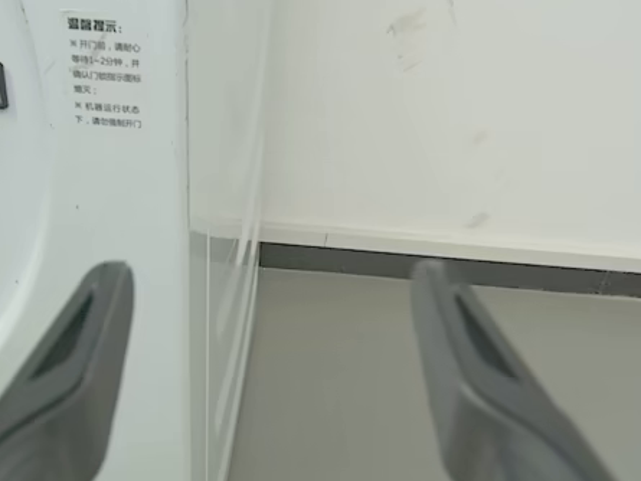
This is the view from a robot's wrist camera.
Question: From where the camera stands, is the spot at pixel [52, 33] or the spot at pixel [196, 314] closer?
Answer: I'd say the spot at pixel [52, 33].

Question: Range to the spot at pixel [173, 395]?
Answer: It's roughly 39.4 cm from the lens.

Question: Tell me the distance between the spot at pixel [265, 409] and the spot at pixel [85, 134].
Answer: Close to 57.8 cm.

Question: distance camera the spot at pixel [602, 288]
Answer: Maybe 107.4 cm.

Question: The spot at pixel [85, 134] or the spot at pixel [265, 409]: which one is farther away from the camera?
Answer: It's the spot at pixel [265, 409].

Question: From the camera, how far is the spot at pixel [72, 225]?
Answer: Roughly 33.5 cm from the viewpoint.

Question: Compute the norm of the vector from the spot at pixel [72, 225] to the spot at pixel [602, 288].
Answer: Around 91.1 cm, point to point.

